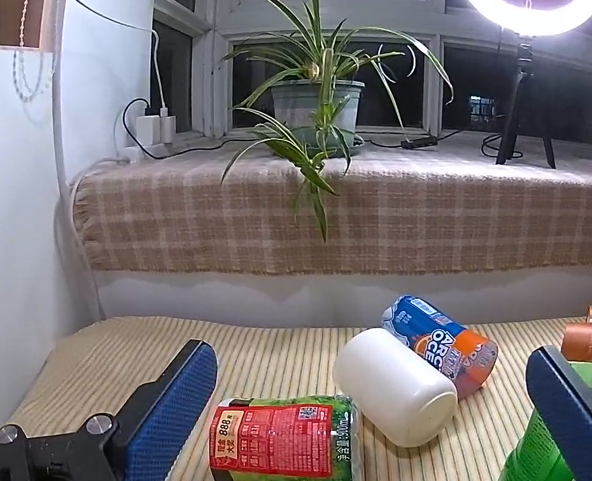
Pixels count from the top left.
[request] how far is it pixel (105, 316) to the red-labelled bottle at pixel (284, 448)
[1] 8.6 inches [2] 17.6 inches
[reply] [2]
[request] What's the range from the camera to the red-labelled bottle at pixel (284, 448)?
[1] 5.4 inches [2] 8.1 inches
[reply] [2]
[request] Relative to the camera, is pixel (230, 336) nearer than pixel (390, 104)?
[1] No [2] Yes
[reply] [2]
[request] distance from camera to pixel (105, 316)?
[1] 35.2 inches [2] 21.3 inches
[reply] [2]
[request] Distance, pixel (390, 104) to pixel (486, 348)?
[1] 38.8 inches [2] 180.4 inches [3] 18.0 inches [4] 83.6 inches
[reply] [1]
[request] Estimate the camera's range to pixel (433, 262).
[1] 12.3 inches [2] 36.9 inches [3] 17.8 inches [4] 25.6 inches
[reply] [3]
